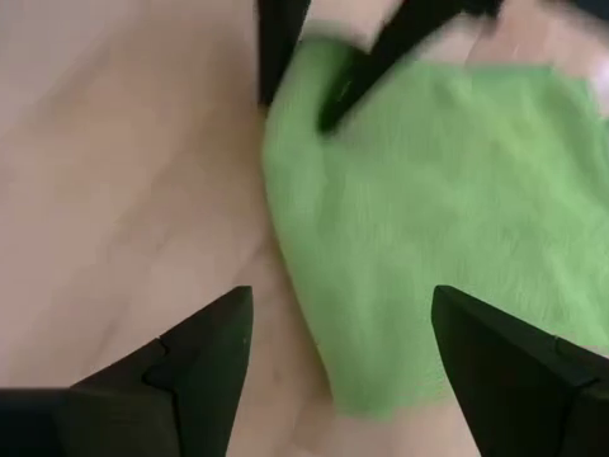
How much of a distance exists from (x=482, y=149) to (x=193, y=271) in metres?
0.16

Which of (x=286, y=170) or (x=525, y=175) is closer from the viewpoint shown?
(x=286, y=170)

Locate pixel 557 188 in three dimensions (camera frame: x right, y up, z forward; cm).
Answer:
(14.0, 2.2, 22.3)

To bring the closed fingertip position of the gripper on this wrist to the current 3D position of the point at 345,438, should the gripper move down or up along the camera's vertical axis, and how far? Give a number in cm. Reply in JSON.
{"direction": "down", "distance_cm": 5.9}

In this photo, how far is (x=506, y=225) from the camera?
7.97 inches

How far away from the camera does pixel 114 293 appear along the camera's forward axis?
13.7 centimetres

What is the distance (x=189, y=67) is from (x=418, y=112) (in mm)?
109

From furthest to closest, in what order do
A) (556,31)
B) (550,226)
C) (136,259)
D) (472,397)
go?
(556,31)
(550,226)
(136,259)
(472,397)

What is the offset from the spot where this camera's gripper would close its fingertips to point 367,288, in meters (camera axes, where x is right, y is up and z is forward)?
(0.013, -0.004, 0.052)

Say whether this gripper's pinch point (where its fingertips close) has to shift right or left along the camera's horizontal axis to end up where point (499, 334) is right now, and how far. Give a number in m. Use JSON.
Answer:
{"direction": "right", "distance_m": 0.024}

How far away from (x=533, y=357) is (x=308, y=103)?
0.14 meters

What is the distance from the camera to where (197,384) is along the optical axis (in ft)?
0.22

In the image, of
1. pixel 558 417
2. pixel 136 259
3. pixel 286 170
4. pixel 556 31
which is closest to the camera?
pixel 558 417

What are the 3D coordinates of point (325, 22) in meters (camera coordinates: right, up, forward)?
(0.010, 0.102, 0.203)

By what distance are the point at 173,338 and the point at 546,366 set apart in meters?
0.06

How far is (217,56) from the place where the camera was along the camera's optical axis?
0.17 m

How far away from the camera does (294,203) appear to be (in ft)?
0.54

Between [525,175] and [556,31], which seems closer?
[525,175]

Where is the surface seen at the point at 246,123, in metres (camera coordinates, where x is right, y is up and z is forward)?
(-0.024, 0.043, 0.171)

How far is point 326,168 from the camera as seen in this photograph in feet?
0.57

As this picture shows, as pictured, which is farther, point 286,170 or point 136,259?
point 286,170

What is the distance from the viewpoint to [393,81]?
20.4 cm

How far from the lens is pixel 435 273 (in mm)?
178

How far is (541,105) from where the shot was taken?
239mm

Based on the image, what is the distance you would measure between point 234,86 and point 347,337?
112 millimetres

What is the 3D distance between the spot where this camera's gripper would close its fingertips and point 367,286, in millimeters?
55

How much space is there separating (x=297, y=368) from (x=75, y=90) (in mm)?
130
